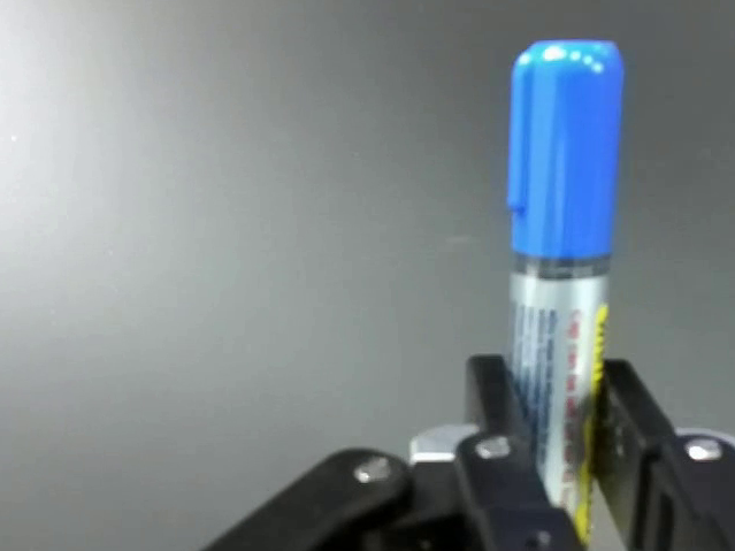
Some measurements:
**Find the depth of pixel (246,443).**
about 11.6 inches

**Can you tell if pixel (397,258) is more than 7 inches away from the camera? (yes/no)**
yes

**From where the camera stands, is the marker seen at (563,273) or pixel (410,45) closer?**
the marker seen at (563,273)

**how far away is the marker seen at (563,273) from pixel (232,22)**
about 10.2 inches

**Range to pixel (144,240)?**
about 12.8 inches

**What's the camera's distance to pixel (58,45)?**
about 14.1 inches

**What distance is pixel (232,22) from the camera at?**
about 14.4 inches

